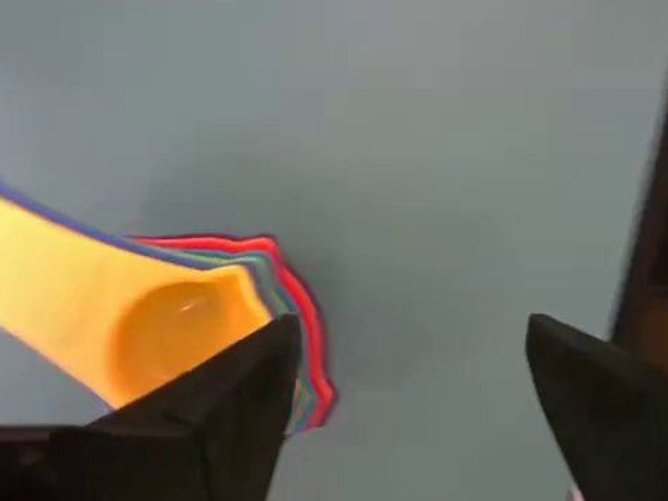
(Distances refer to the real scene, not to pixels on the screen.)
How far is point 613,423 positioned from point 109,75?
0.733 ft

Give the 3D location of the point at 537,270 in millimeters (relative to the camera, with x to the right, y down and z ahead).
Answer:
(104, 10, 222)

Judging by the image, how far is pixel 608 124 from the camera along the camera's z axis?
8.66 inches

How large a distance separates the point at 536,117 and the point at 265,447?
204 mm

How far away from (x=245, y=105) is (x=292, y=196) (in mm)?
46

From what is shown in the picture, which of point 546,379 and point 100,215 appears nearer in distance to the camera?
point 546,379

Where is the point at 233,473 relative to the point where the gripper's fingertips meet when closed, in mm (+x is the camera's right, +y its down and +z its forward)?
(-35, 14, -38)

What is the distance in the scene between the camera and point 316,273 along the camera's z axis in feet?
0.707

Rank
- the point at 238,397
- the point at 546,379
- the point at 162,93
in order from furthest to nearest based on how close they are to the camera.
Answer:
1. the point at 162,93
2. the point at 546,379
3. the point at 238,397

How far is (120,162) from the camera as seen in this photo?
0.208 meters

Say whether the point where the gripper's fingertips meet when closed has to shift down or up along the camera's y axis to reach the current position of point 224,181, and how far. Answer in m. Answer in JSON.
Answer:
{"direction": "up", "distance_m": 0.051}

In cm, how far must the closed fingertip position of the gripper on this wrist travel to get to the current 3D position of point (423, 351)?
11.9

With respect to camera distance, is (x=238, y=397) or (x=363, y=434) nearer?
(x=238, y=397)

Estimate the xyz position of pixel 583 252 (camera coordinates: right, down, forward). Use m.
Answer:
(0.130, 0.001, 0.223)

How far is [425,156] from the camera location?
8.48 inches

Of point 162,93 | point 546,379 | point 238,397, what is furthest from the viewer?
point 162,93

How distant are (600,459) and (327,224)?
0.157 meters

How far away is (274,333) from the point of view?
94 millimetres

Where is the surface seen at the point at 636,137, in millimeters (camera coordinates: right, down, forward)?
(158, -59, 221)

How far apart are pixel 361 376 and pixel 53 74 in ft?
0.630

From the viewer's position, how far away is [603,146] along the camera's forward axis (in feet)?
0.723

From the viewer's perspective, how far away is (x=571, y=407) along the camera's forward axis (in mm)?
82

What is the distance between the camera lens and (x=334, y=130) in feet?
0.696

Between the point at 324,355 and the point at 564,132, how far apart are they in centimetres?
16.4

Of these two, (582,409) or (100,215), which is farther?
(100,215)

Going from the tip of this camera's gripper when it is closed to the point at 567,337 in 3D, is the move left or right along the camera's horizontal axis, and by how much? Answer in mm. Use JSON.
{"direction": "right", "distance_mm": 27}

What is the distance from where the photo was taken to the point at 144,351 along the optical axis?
0.145 metres
